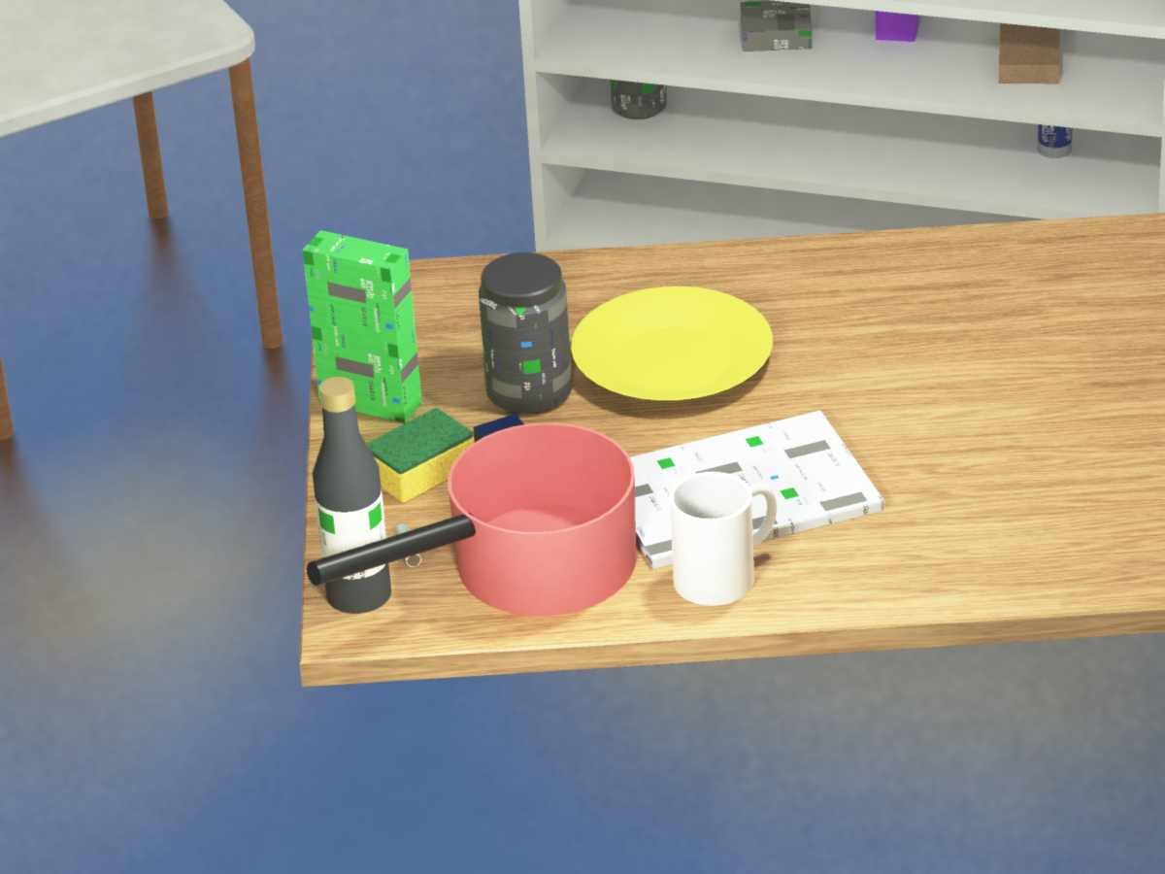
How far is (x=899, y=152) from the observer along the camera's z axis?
4.611 metres

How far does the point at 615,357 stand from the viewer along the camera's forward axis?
3643mm

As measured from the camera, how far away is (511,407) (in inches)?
140.61

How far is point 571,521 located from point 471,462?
0.382 feet

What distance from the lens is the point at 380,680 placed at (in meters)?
3.301

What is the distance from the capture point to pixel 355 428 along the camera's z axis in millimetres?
3246

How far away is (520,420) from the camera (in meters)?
3.525

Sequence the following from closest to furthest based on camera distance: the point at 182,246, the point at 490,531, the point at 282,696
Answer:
the point at 490,531 < the point at 282,696 < the point at 182,246

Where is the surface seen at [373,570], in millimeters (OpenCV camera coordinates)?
(-189, 120, 3317)

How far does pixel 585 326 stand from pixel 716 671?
2.351ft

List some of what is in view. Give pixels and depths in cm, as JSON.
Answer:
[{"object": "sponge", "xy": [419, 453], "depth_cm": 346.6}, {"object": "bottle", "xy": [349, 499], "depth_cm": 326.3}]

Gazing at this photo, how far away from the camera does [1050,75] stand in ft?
14.635

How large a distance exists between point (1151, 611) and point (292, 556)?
1.456 meters

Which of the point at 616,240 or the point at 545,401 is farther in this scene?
the point at 616,240

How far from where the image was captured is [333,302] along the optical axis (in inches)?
138.86

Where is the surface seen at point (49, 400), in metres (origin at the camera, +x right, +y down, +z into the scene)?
(-0.690, -0.047, 4.759)

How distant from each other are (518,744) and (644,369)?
0.688m

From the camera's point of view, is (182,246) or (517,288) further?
(182,246)
